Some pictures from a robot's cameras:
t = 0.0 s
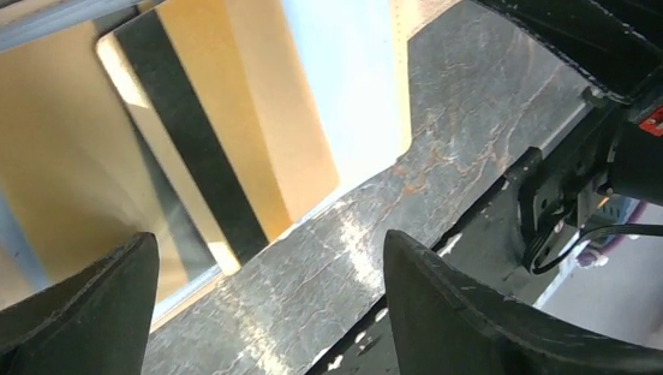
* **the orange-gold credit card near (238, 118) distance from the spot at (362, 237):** 94 millimeters
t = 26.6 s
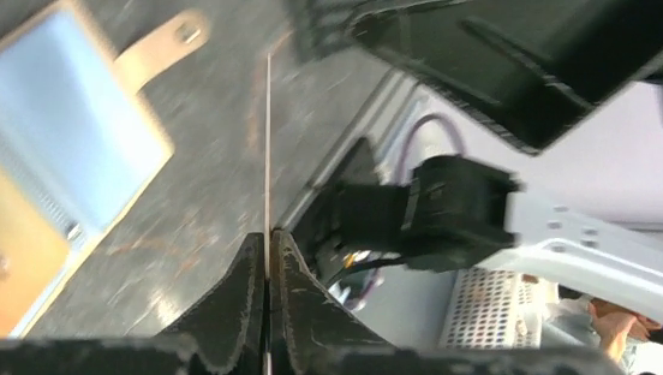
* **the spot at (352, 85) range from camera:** 532 millimeters
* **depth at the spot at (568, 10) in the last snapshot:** 159 millimeters
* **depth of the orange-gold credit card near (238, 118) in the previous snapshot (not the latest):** 152 millimeters
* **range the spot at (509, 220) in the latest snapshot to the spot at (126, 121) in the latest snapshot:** 287 millimeters
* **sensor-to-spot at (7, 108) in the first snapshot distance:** 110 millimeters
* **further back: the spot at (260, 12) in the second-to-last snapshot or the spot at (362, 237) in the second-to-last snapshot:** the spot at (362, 237) in the second-to-last snapshot
